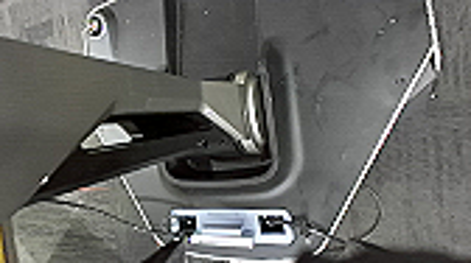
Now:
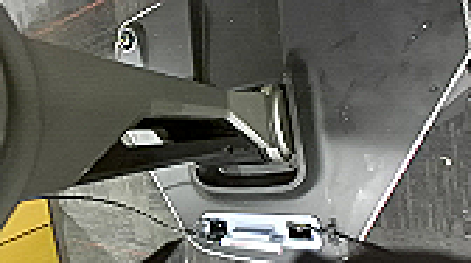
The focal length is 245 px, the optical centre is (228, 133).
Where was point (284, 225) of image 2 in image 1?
[256, 219]
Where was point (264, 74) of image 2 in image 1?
[239, 62]
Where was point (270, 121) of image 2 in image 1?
[245, 112]
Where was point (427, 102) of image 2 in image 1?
[394, 93]
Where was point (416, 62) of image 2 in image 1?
[384, 55]
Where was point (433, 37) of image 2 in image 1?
[400, 32]
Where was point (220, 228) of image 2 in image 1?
[189, 225]
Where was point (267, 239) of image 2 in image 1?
[238, 234]
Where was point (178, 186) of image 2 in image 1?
[145, 181]
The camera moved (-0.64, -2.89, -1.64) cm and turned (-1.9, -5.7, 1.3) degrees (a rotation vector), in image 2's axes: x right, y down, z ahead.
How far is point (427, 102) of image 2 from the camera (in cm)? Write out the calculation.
Same point in image 1: (394, 93)
Lens distortion: small
With the camera's turn undone = (394, 93) rotated by (1.9, 5.7, -1.3) degrees = (432, 77)
Parallax in y = 77 - 102 = -25 px
Pixels from centre = 77 - 133 = -56 px
Depth = (focal length * move down - pixels from centre * move ahead) / parallax = (245 * (-2.89) - (-56) * (-1.64)) / (-25) = (-708.05 - 91.84) / (-25) = -799.89 / (-25) = 32.0 cm
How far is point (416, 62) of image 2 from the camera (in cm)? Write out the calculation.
Same point in image 1: (384, 55)
Lens distortion: small
With the camera's turn undone = (384, 55) rotated by (1.9, 5.7, -1.3) degrees = (421, 36)
Parallax in y = 36 - 62 = -26 px
Pixels from centre = 36 - 133 = -97 px
Depth = (focal length * move down - pixels from centre * move ahead) / parallax = (245 * (-2.89) - (-97) * (-1.64)) / (-26) = (-708.05 - 159.08) / (-26) = -867.13 / (-26) = 33.4 cm
